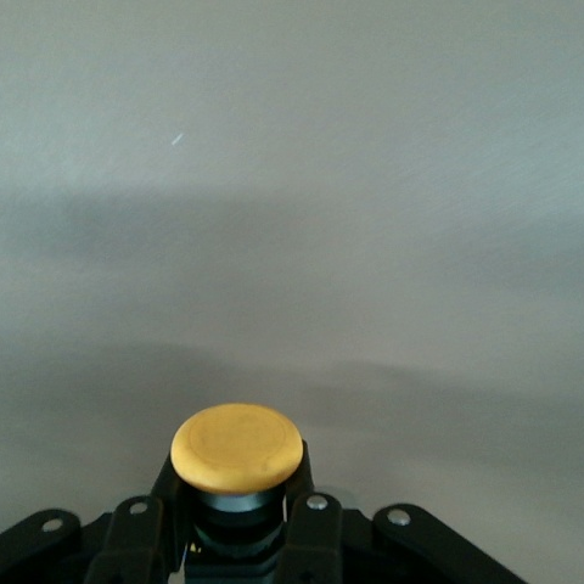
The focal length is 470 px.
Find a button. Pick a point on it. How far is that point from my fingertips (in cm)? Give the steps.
Where the fingertips would meet: pixel (239, 465), depth ≈ 16.4 cm
Button: pixel (239, 448), depth ≈ 13.2 cm
Forward = object depth - fingertip depth = 13.2 - 16.4 = -3.2 cm
Right of the fingertips ≈ 0.2 cm
Down from the fingertips ≈ -1.6 cm
Total distance = sqrt(forward^2 + right^2 + down^2) = sqrt((-3.2)^2 + 0.2^2 + (-1.6)^2) = 3.6 cm
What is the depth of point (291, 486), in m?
0.129
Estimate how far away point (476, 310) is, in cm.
21.4
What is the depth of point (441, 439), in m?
0.228
